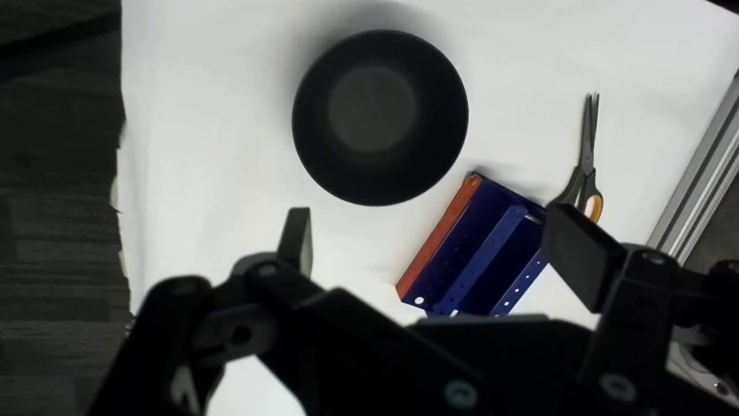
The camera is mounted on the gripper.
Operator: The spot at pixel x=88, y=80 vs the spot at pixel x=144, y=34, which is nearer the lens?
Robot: The spot at pixel x=144, y=34 is nearer.
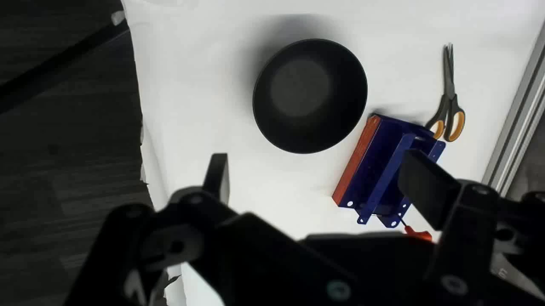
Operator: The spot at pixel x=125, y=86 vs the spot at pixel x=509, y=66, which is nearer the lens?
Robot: The spot at pixel x=509, y=66 is nearer.
